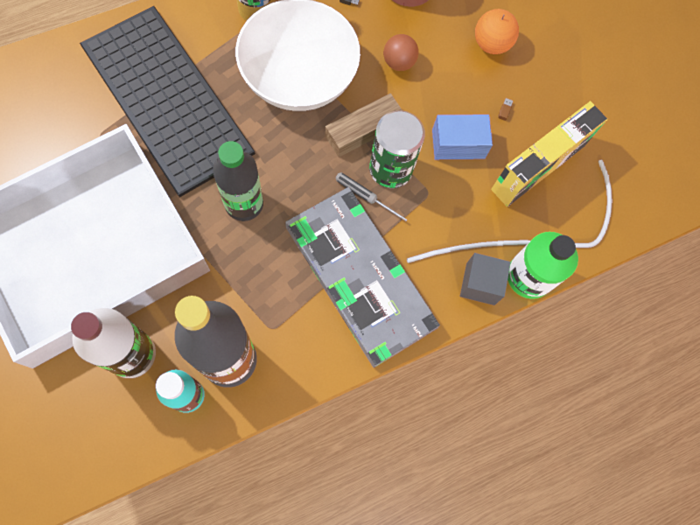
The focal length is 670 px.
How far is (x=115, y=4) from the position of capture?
6.854 feet

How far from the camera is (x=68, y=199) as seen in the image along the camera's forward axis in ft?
3.188

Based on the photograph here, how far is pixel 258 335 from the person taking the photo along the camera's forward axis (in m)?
0.934

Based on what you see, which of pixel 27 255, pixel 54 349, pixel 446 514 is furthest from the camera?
pixel 446 514

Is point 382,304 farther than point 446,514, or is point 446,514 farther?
point 446,514

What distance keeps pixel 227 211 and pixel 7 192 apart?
29.9 cm

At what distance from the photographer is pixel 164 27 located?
1050 millimetres

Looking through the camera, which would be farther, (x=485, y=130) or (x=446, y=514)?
(x=446, y=514)

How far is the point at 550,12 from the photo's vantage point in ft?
3.660

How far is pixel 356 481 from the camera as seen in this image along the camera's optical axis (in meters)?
1.719

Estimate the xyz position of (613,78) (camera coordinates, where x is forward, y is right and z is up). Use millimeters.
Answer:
(1085, 426, 298)

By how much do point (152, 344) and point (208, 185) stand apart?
9.68 inches

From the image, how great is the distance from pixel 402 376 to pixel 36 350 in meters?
1.108

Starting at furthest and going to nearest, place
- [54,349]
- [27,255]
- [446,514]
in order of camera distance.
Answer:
1. [446,514]
2. [27,255]
3. [54,349]

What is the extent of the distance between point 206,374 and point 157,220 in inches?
11.17

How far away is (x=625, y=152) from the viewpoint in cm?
104.7

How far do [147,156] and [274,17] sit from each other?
28.6 centimetres

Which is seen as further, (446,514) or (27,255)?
(446,514)

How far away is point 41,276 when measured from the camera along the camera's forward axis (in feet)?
3.074

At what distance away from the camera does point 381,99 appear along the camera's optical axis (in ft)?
3.326

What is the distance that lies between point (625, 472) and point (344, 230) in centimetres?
124.0

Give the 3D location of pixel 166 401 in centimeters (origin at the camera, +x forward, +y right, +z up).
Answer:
(80.9, -22.1, -16.7)

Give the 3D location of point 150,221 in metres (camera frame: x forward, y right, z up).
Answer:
(0.969, -0.287, 0.059)
